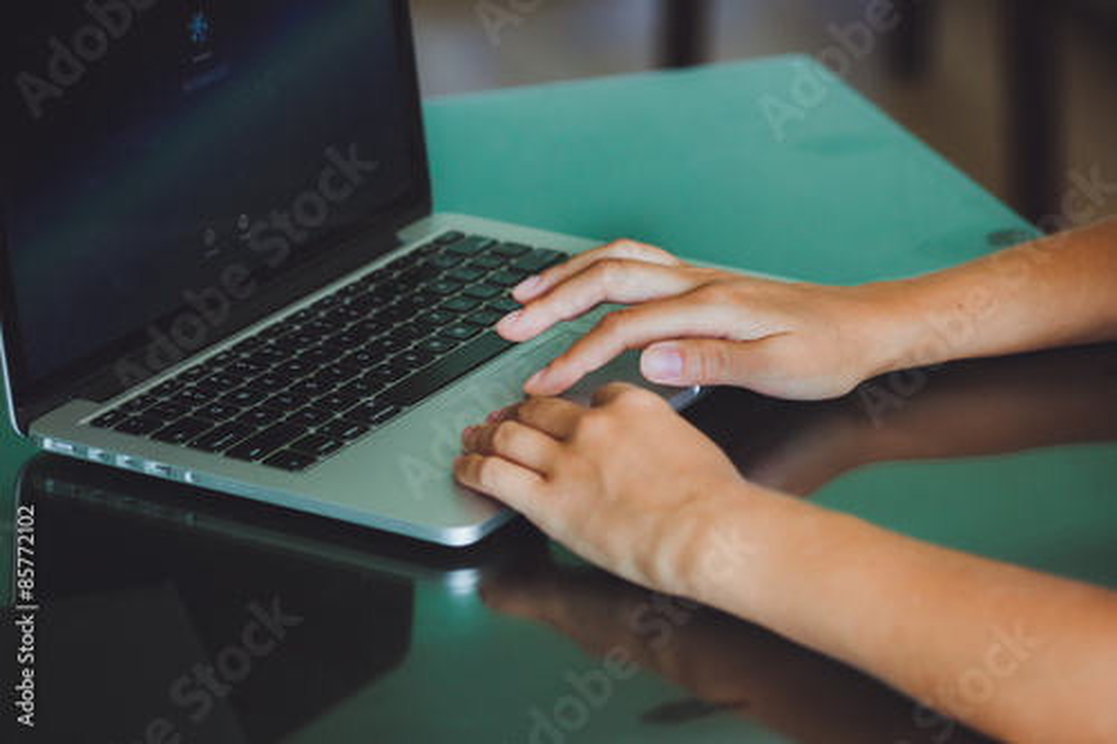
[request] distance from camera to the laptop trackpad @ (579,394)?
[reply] The distance between the lens and the laptop trackpad @ (579,394) is 927 mm.
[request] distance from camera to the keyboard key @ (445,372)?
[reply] The distance between the lens and the keyboard key @ (445,372) is 945 mm.
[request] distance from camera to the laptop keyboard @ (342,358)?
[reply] The distance between the lens and the laptop keyboard @ (342,358) is 956 mm.
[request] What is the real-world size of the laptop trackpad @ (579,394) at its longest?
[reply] In real life, the laptop trackpad @ (579,394) is about 101 mm long.
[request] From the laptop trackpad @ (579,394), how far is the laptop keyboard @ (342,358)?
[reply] The laptop trackpad @ (579,394) and the laptop keyboard @ (342,358) sit about 104 mm from each other.
